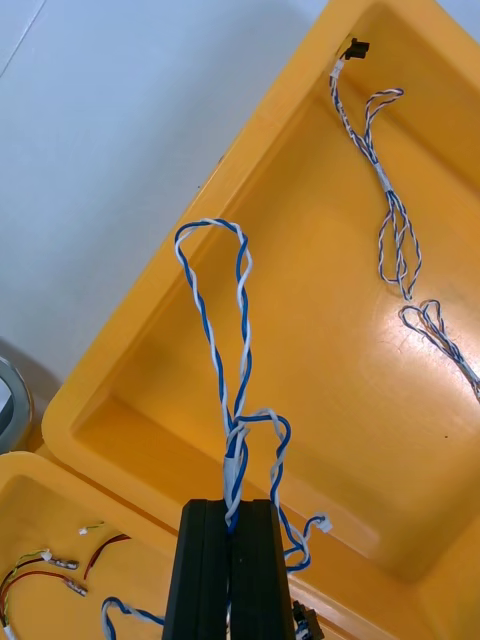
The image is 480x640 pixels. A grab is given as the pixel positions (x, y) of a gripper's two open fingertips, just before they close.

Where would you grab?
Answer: [[167, 216], [198, 255]]

